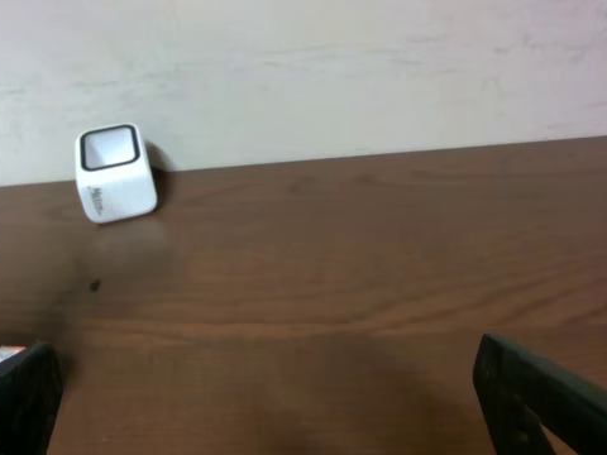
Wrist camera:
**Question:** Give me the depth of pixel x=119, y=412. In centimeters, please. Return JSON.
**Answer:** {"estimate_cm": 26.3}

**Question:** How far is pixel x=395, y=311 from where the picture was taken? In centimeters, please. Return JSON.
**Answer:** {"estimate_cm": 33.5}

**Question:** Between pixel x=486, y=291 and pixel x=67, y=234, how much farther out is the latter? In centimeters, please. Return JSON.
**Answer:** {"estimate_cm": 11.3}

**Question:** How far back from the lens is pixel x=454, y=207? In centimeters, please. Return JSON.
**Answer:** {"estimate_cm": 46.7}

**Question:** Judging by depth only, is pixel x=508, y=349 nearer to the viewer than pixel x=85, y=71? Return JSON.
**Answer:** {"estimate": true}

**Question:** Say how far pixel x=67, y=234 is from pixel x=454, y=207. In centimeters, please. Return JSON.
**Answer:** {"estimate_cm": 44.7}

